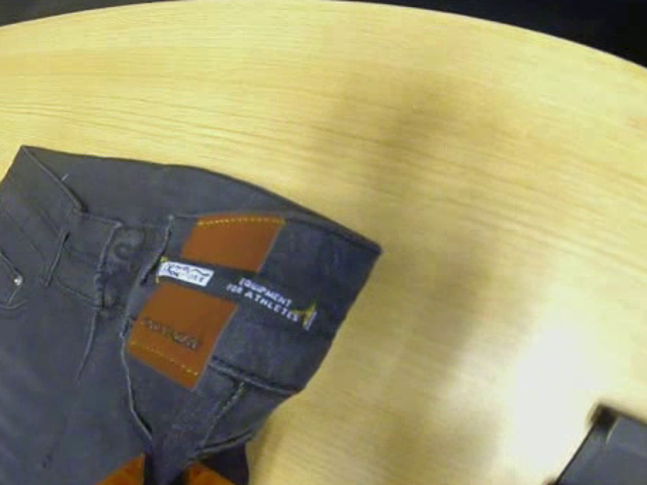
* **depth of the spot at pixel (348, 153):** 22.1cm
* **extra camera distance the spot at pixel (0, 229) compared to the spot at pixel (51, 342):** 4.2cm
* **estimated depth of the jeans located at (17, 392):** 22.4cm
* **less depth (the spot at pixel (104, 263) vs the table located at (450, 221)):** The table located at (450, 221)
* **closest to lens, the spot at pixel (487, 295) or the spot at pixel (80, 176):** The spot at pixel (487, 295)
* **the spot at pixel (166, 216) camera distance:** 23.1cm
